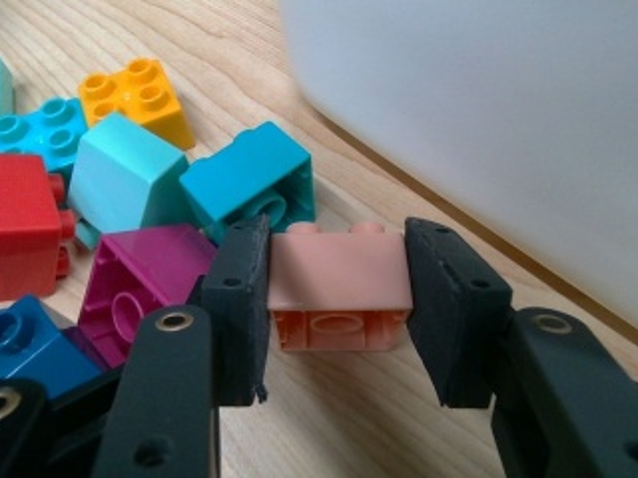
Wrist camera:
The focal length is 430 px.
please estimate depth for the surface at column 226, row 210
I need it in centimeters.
Maybe 11cm.
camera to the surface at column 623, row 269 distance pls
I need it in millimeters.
Depth: 98mm.
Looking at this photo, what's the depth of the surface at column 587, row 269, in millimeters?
The camera is 106mm from the surface at column 587, row 269.
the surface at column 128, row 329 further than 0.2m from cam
no
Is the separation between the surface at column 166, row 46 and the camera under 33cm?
yes
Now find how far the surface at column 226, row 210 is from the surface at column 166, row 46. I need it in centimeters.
The distance is about 13cm.
